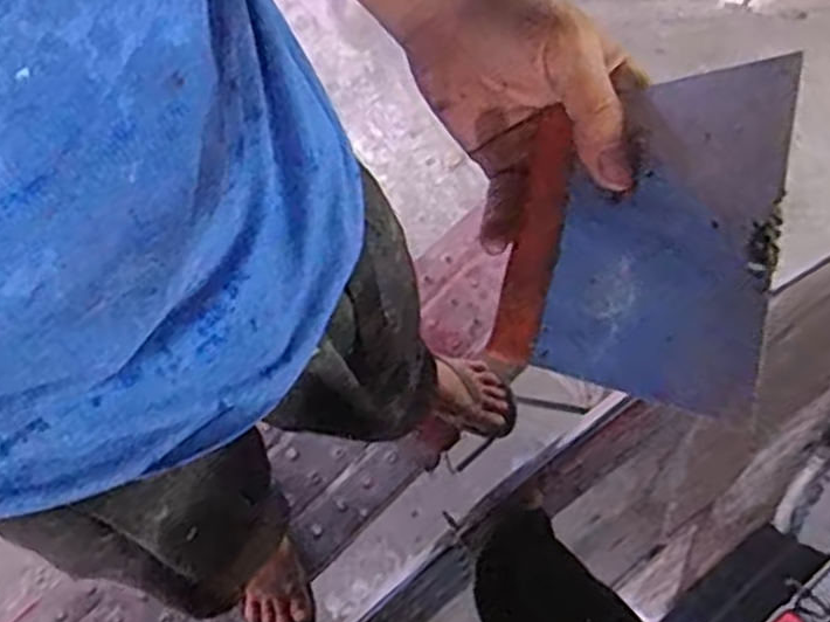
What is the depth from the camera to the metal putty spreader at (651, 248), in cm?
34.1
